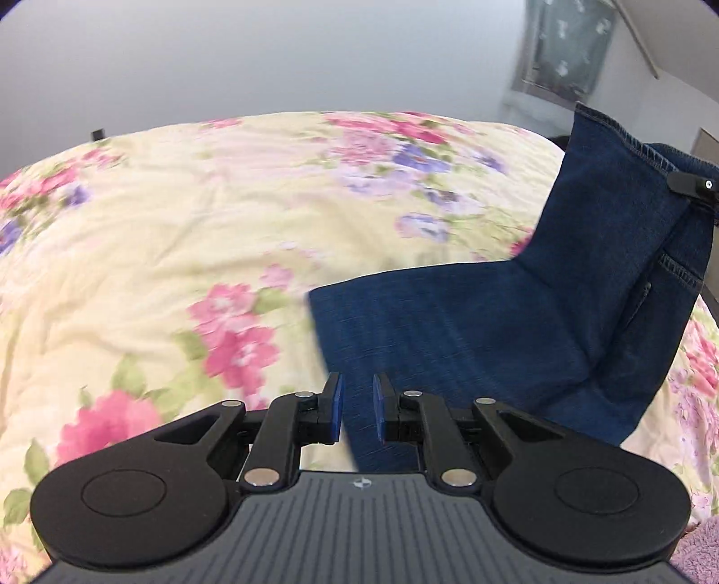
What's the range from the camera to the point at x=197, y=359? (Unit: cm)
27.5 centimeters

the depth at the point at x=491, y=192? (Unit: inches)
21.1 inches

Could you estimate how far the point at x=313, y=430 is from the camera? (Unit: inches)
3.7 inches

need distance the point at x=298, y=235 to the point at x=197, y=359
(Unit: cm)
19.8 centimeters

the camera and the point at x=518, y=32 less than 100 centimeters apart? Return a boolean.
false

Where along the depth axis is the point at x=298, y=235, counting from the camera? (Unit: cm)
40.3 centimeters

